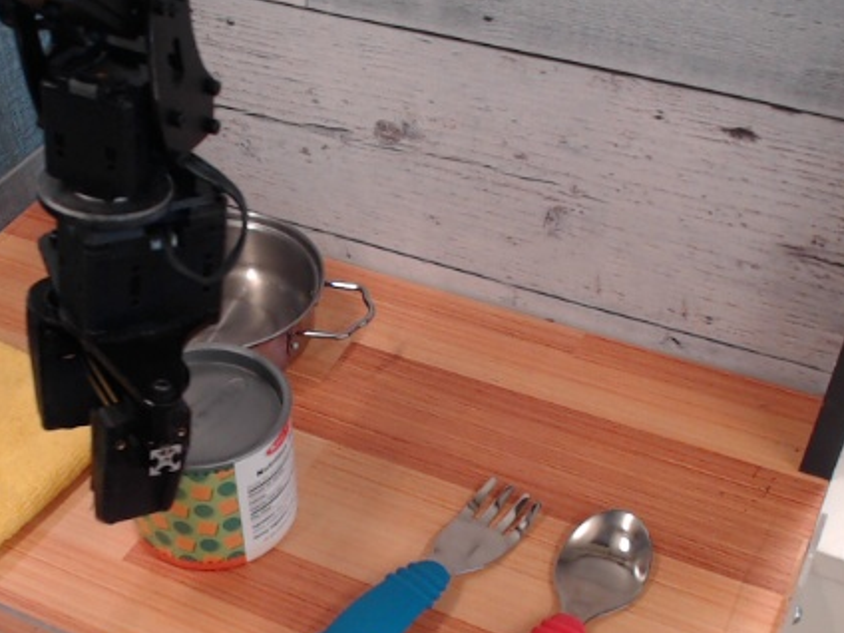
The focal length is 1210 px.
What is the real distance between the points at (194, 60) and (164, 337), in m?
0.084
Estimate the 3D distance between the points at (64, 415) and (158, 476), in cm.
6.2
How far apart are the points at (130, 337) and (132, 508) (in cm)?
6.0
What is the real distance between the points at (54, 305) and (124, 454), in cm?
7.3
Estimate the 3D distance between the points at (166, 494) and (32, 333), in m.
0.076
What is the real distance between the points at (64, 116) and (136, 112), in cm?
2.1
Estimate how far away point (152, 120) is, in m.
0.336
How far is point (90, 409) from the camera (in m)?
0.446
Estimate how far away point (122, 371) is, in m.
0.363
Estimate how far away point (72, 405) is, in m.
0.441
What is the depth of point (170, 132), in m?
0.342
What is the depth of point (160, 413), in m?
0.363
